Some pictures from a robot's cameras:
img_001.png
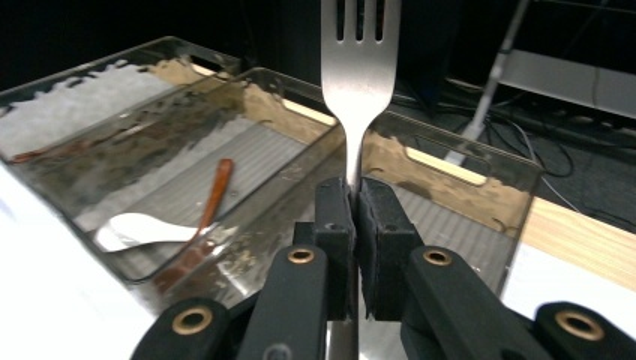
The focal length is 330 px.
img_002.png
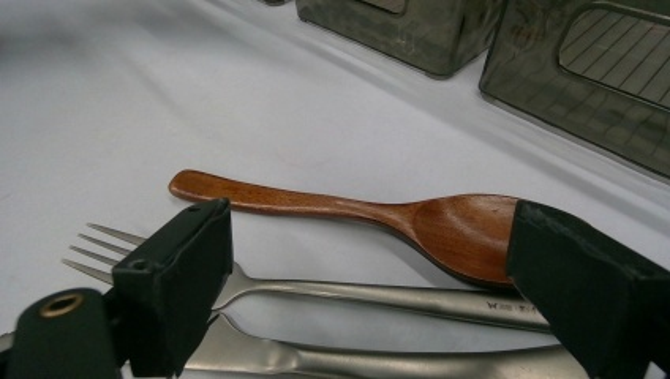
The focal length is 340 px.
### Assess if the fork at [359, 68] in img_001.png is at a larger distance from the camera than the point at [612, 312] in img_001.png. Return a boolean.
False

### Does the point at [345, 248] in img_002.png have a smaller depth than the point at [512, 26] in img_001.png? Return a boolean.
True

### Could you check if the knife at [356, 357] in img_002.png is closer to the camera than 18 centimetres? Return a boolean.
True

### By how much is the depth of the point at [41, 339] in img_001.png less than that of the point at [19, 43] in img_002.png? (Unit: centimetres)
5.9 centimetres

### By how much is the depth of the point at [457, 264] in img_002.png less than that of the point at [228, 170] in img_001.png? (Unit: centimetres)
23.7 centimetres

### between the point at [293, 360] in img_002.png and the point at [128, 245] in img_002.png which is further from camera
The point at [128, 245] in img_002.png

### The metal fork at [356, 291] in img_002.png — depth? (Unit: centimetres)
12.9 centimetres

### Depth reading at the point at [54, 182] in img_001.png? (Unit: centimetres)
29.5 centimetres

